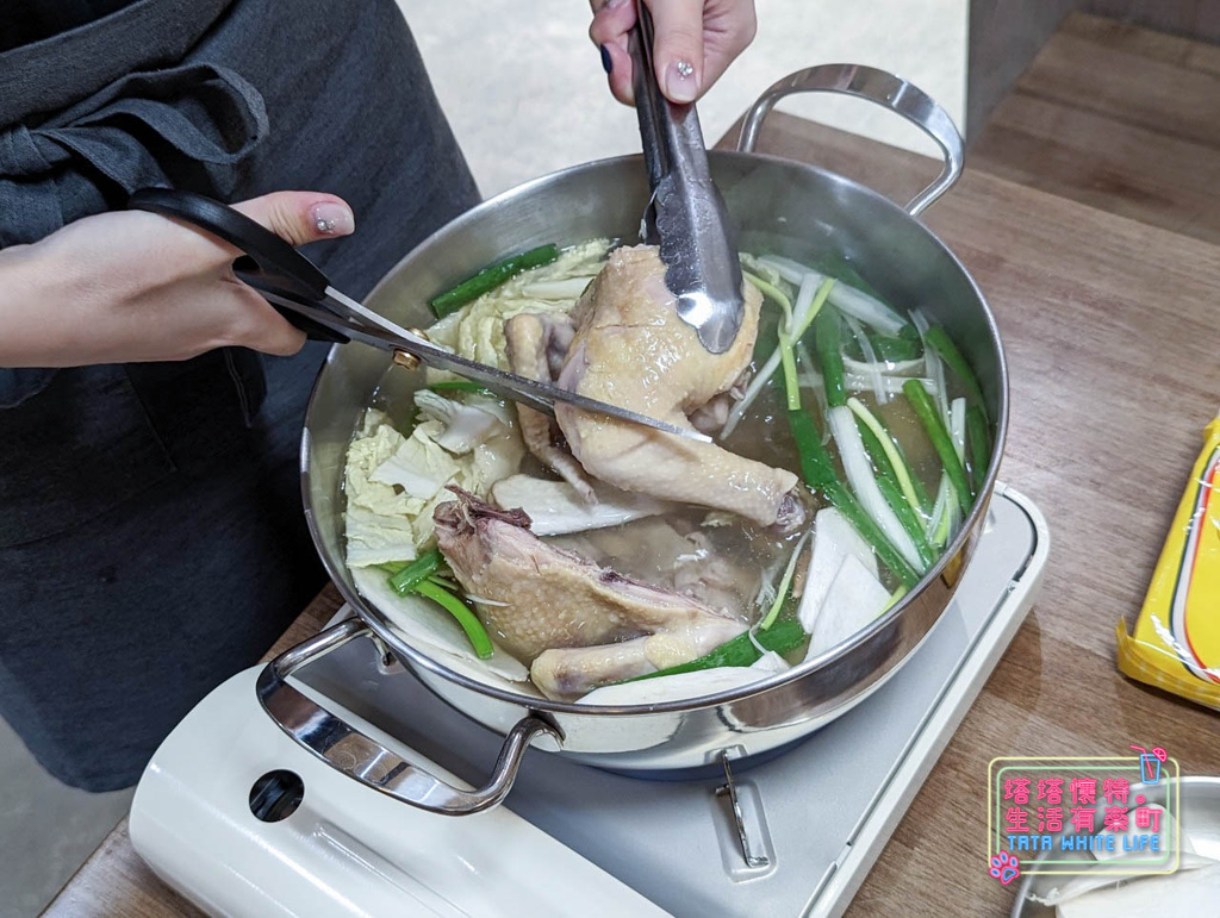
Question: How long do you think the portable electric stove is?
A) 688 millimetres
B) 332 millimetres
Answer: B

